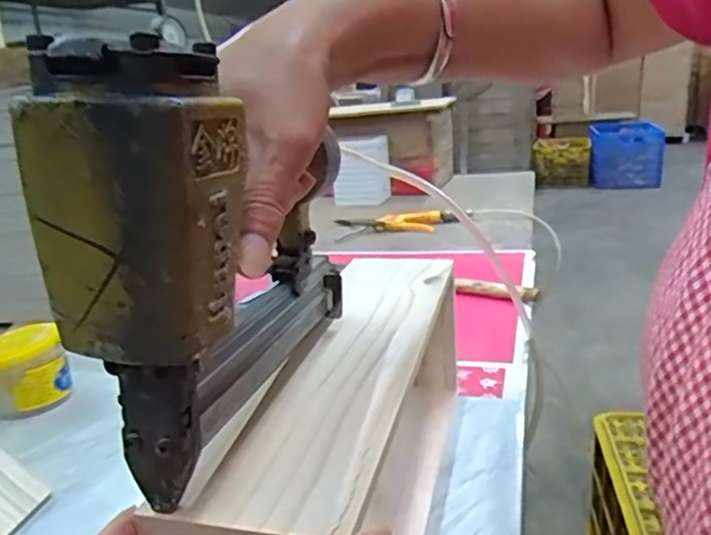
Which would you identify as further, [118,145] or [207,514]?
[207,514]

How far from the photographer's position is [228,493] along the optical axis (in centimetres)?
25.8

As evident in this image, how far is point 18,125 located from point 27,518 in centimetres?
35.5

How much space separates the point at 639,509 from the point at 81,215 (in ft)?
3.351

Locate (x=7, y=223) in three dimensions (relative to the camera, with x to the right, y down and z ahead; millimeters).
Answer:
(-461, -59, 839)

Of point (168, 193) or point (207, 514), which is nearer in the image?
point (168, 193)

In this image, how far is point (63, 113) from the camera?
0.185 meters

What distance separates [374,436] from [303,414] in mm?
43

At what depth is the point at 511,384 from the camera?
596 millimetres

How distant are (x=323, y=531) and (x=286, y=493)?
0.097ft

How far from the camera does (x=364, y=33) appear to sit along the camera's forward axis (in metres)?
0.300

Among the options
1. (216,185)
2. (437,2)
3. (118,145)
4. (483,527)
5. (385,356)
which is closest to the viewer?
(118,145)

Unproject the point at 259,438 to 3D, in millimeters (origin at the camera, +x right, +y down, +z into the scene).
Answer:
(-45, 79, 296)

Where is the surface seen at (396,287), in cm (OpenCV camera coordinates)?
(3.1, 1.5, 49.0)

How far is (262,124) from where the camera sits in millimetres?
258

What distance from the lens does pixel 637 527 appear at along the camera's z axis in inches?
37.54

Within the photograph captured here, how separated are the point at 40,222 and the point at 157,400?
75 millimetres

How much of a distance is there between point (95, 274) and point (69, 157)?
37 mm

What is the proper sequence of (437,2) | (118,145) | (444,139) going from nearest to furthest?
(118,145), (437,2), (444,139)

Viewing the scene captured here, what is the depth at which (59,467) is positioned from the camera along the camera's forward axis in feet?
1.665

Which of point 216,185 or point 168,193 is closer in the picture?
point 168,193

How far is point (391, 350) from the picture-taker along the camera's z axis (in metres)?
0.378

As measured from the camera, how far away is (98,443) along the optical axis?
1.772ft
